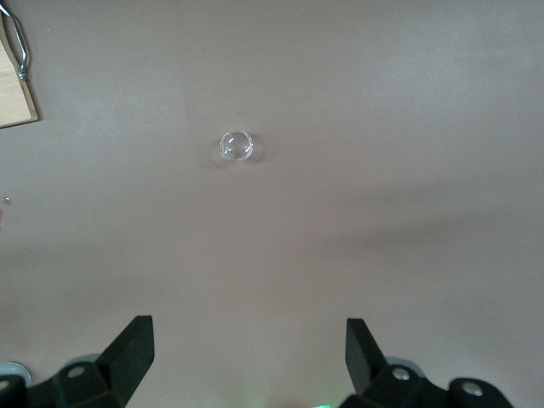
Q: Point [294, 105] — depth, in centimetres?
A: 53.8 cm
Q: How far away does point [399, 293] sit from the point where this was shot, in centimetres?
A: 61.5 cm
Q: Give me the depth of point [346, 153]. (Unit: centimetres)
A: 55.7 cm
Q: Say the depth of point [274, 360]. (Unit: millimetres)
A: 636 mm
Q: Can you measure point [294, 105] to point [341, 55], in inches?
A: 4.2 in
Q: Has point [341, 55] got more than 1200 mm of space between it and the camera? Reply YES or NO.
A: NO
